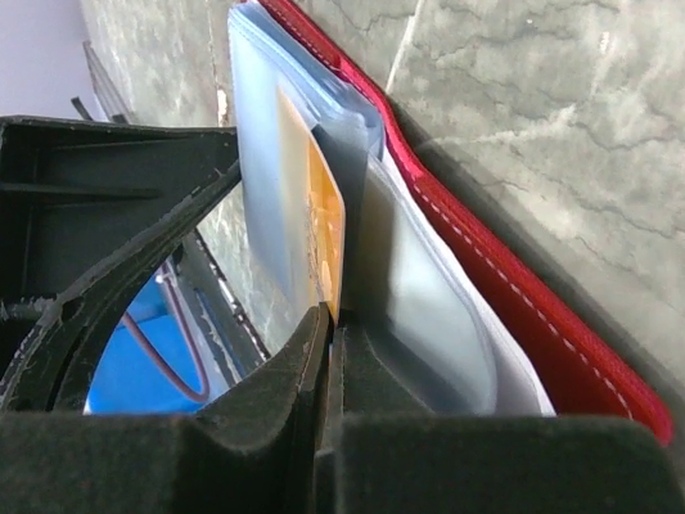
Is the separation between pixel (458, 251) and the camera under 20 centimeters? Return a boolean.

true

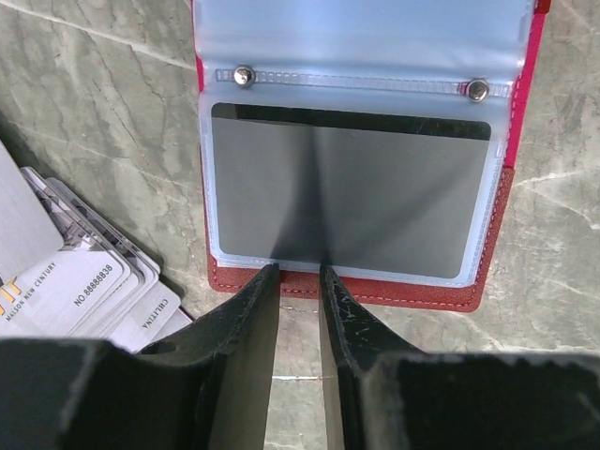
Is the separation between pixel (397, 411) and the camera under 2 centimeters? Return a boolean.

false

